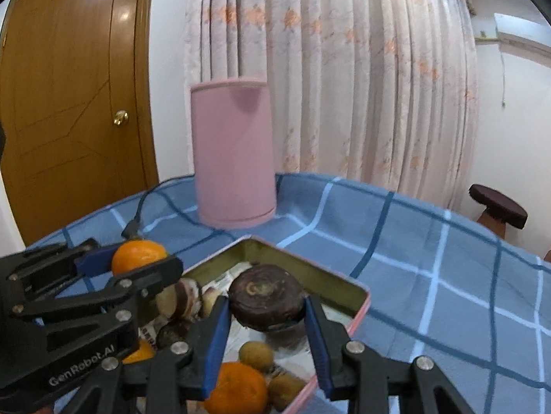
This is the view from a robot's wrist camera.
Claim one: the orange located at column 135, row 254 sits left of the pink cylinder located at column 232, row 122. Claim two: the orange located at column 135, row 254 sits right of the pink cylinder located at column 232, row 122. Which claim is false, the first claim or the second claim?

The second claim.

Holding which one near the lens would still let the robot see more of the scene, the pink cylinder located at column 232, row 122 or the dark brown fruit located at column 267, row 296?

The dark brown fruit.

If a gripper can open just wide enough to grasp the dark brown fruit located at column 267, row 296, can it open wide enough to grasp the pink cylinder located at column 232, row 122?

No.

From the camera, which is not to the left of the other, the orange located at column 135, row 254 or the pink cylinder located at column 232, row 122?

The pink cylinder.

